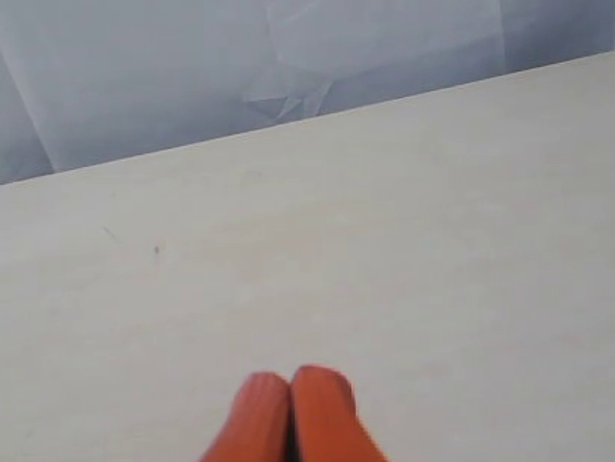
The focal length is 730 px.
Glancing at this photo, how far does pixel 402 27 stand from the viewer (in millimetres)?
704

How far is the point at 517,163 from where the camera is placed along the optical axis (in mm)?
545

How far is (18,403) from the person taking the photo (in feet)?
1.380

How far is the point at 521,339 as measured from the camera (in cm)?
39.1

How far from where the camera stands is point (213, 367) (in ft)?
1.362

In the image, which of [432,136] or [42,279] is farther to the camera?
[432,136]

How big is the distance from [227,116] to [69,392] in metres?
0.380

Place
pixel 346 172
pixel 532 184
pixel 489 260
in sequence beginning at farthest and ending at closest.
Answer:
pixel 346 172
pixel 532 184
pixel 489 260

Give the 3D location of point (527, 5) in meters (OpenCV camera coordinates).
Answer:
(0.210, -0.215, 0.707)

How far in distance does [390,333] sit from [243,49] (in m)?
0.383

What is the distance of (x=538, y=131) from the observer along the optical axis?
0.579 meters

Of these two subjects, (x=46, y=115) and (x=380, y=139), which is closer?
(x=380, y=139)

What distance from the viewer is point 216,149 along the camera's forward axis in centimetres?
66.1

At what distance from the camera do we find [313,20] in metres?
0.691

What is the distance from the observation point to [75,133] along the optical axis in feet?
2.394

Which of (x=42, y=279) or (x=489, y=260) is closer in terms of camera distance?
(x=489, y=260)

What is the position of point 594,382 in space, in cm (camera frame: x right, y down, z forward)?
(13.8, 7.3, 35.8)

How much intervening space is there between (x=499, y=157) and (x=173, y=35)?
32.6 centimetres

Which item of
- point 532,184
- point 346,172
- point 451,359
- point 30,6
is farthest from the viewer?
point 30,6

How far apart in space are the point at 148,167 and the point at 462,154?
0.903ft

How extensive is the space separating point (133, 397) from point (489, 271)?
22.0cm

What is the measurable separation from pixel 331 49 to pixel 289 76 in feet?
0.157

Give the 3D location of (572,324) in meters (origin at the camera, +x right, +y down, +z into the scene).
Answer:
(0.141, 0.049, 0.394)
